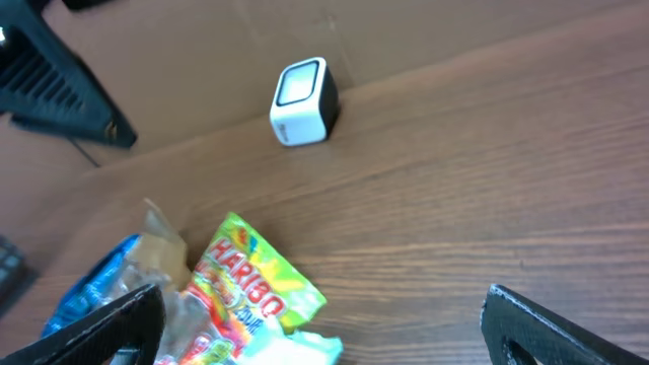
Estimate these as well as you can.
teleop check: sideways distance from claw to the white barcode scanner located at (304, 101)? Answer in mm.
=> 28mm to the left
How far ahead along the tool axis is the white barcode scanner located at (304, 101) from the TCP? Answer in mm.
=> about 423mm
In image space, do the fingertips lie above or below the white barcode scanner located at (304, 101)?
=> below
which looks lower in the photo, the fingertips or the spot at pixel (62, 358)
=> the spot at pixel (62, 358)
